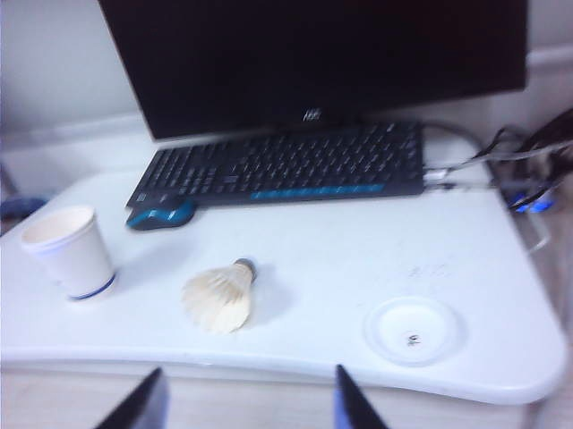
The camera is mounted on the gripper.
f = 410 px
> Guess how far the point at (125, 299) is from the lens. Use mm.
Close to 444 millimeters.
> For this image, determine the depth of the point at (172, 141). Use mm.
736 millimeters.
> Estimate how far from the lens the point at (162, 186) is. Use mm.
Roughly 632 millimeters.
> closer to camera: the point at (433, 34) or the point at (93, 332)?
That's the point at (93, 332).
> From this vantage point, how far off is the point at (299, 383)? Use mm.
I'd estimate 366 millimeters.
